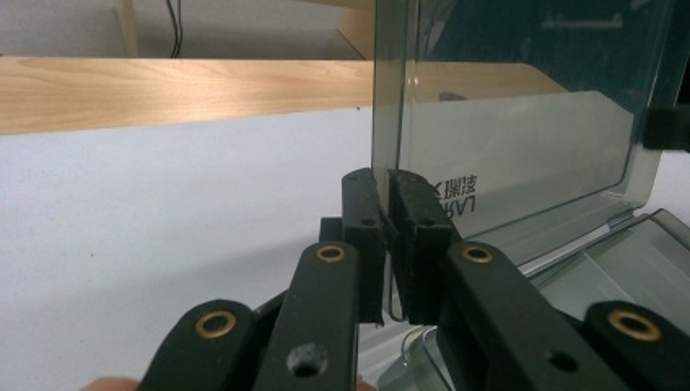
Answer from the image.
Input: From where this photo was taken, how far away is pixel (253,119)?
Output: About 21.2 centimeters from the camera.
Input: From where this photo was taken, how far away is pixel (83,43)?
Output: About 138.2 centimeters from the camera.
Input: From where this photo was taken, how far away is pixel (305,220)?
Output: About 17.2 centimeters from the camera.
Input: From where this photo was taken, how far away is pixel (248,290)?
Output: About 14.0 centimeters from the camera.
